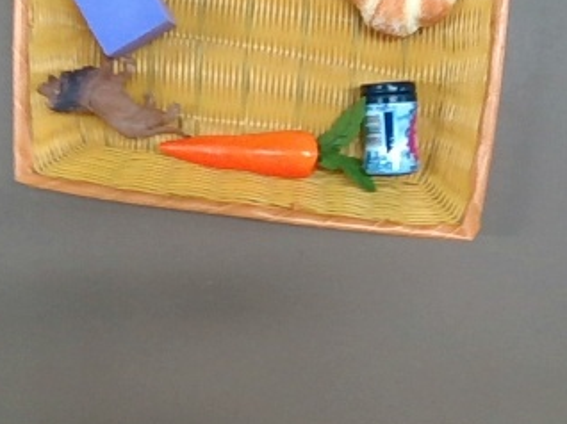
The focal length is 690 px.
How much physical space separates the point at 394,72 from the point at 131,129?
239 mm

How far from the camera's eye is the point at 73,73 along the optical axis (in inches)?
22.68

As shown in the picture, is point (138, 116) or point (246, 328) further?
point (246, 328)

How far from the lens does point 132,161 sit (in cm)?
61.4

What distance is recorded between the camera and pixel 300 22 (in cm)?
61.4

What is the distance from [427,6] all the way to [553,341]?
336 millimetres

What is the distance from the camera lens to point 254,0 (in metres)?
0.612

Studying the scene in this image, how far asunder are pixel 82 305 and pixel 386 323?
29.1cm

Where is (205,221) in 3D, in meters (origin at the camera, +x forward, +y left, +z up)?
(0.649, 0.072, -0.009)

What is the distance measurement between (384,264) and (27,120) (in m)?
0.340

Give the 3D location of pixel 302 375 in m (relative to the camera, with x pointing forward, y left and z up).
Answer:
(0.670, -0.018, -0.157)

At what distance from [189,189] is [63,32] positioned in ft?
0.583

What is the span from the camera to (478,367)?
661 millimetres

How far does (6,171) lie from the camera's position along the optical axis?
2.137ft

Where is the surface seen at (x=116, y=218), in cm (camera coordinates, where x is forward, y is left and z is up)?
(65.3, 15.7, -0.6)

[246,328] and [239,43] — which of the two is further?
[246,328]

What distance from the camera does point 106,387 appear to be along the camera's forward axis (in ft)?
2.238

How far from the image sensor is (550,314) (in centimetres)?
64.9

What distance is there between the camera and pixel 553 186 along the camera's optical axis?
0.628 m

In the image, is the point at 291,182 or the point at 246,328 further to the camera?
the point at 246,328

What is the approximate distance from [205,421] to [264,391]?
0.218ft
